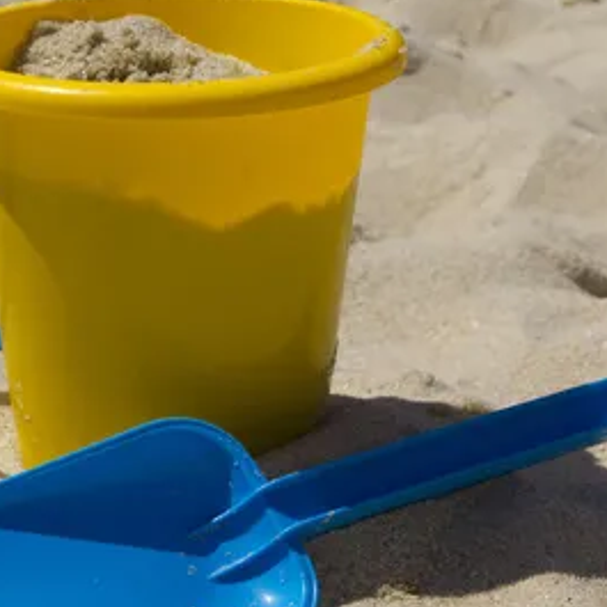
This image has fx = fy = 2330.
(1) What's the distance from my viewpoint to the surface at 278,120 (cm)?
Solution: I'd estimate 81.0 cm.
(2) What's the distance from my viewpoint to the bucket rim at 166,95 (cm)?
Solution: I'd estimate 77.7 cm.
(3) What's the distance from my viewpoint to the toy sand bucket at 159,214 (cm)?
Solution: I'd estimate 80.9 cm.
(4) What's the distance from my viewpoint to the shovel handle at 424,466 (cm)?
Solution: I'd estimate 81.5 cm.
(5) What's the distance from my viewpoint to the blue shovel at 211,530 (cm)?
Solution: I'd estimate 81.2 cm.
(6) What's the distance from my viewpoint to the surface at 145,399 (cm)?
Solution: I'd estimate 83.8 cm.
